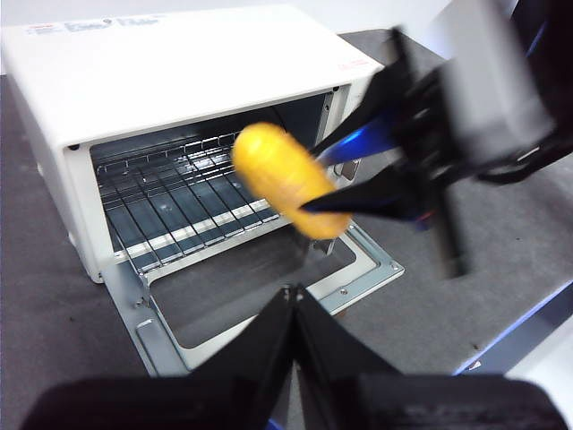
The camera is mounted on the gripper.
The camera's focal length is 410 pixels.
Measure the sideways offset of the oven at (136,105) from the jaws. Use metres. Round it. left by 0.13 metres
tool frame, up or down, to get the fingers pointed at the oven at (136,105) up
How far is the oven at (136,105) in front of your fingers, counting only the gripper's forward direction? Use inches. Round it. 9 inches
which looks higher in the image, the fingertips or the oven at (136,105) the oven at (136,105)
